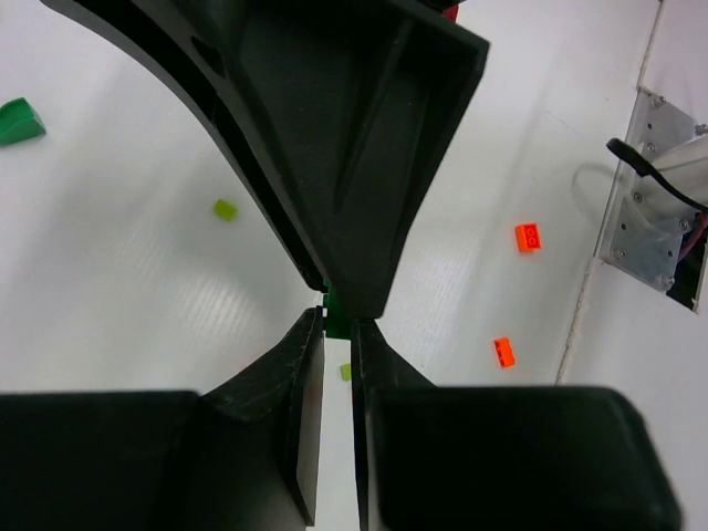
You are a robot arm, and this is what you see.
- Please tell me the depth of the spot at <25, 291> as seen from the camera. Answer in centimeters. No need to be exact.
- 28 cm.
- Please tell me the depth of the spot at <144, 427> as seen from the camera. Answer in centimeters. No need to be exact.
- 3 cm.
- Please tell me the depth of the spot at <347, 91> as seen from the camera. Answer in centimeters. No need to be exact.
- 11 cm.
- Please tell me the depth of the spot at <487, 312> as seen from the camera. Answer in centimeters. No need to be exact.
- 37 cm.
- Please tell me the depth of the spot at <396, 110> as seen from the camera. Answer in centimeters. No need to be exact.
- 11 cm.
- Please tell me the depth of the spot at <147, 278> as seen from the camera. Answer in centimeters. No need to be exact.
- 30 cm.
